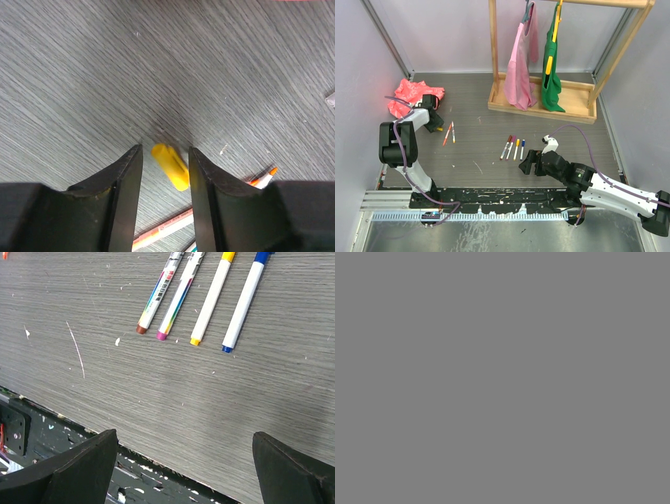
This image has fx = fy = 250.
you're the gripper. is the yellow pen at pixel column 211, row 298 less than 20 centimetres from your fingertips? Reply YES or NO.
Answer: YES
